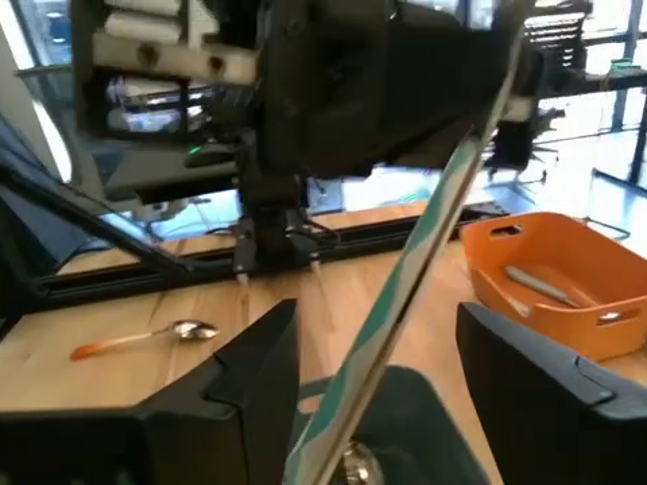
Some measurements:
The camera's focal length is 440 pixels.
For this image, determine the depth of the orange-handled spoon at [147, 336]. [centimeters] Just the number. 54.4
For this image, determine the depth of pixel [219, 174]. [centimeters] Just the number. 97.7
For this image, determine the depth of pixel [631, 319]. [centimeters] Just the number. 37.9
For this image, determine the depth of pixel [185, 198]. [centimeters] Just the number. 98.9
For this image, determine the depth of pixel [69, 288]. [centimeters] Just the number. 65.5
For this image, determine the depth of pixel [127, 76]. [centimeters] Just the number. 14.3
